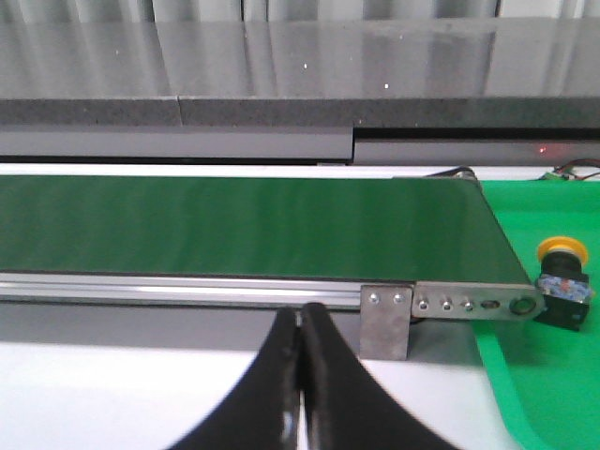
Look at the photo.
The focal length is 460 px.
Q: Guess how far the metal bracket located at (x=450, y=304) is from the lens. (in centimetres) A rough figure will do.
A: 30 cm
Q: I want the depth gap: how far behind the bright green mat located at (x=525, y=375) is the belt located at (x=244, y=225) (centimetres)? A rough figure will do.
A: 5 cm
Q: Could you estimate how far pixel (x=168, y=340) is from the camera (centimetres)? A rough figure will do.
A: 36 cm
